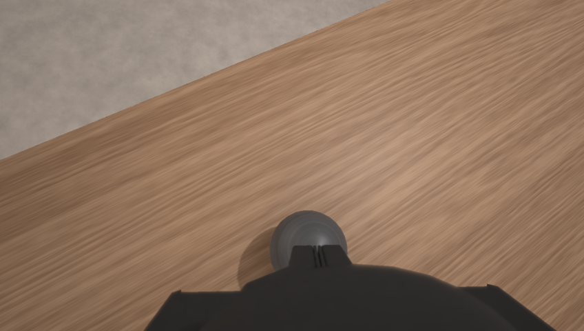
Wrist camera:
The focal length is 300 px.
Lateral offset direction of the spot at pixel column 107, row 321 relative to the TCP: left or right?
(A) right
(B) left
(B)

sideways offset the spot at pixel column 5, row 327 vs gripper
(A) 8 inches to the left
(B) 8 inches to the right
(A)

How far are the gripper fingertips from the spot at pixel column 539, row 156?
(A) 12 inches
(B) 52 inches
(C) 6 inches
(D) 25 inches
(A)

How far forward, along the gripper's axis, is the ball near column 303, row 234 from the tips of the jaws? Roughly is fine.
2 inches.

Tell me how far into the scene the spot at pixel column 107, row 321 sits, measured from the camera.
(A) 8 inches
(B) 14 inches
(A)

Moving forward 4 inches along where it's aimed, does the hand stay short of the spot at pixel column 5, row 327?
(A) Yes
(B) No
(B)

